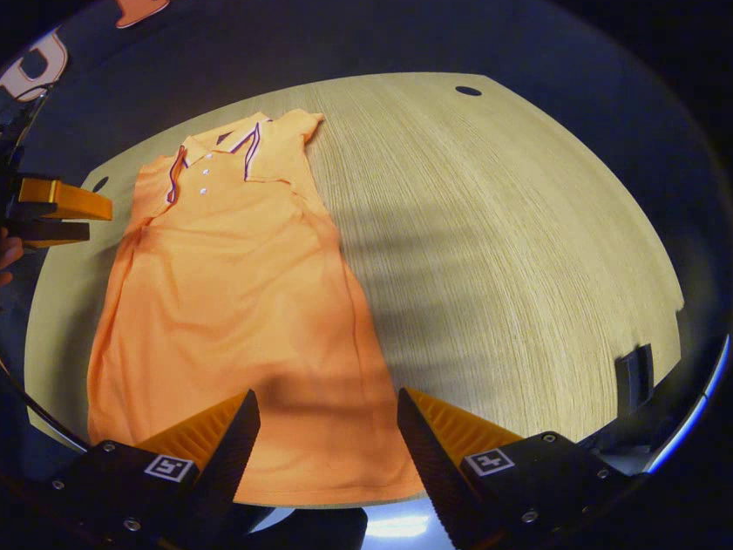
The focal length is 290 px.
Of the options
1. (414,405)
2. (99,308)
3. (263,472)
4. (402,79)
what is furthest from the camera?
(402,79)

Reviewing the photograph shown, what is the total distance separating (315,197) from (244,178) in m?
0.11

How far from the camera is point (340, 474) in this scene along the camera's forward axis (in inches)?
6.02

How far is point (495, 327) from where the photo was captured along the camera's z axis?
0.21 metres

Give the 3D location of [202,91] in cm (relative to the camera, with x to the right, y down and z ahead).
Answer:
(-32.6, -46.0, 40.0)

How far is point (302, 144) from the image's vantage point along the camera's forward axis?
308 millimetres

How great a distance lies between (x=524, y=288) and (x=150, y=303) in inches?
14.17

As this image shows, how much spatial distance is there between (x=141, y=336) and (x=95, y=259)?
0.22 metres

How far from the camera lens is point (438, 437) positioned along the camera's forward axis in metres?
0.09

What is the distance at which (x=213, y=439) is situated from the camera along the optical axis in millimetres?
83

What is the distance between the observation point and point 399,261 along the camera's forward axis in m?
0.24

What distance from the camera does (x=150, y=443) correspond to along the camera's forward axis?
6.6cm

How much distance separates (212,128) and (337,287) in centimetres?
46.4

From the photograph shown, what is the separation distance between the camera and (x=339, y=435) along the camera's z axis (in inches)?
6.65

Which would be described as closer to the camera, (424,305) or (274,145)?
(424,305)

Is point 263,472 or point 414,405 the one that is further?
point 263,472

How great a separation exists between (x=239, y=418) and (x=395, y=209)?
0.24 m

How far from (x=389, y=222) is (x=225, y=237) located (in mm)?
166

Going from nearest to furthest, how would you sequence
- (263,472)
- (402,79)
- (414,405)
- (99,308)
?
(414,405) < (263,472) < (99,308) < (402,79)

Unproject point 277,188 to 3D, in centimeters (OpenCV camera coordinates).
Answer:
(-9.5, -10.9, 28.4)

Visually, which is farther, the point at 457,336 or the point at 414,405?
the point at 457,336

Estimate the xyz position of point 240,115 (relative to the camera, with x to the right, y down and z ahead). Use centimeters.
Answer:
(-22.8, -35.8, 42.0)

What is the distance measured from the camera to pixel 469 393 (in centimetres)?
18.3
